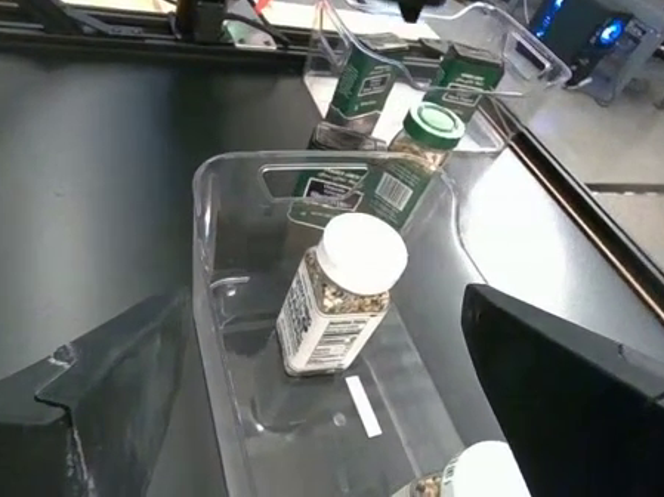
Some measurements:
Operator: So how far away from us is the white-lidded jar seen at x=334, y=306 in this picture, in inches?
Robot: 9.8 inches.
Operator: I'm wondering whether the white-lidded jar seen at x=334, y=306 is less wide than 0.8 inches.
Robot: No.
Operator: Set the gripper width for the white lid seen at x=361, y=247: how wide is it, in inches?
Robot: 1.7 inches.
